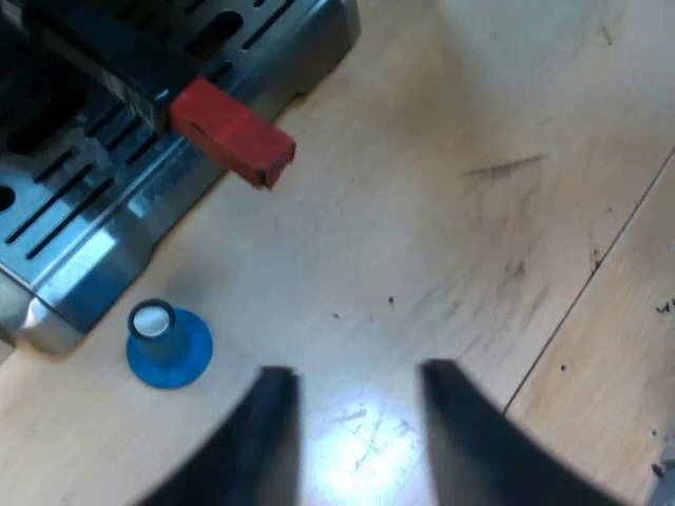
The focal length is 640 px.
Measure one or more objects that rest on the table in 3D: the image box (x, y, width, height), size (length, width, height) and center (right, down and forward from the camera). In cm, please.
1. blue round knob: [127, 299, 85, 90], [4.8, 4.1, 6.9], [-9.9, 5.3, 37.3] cm

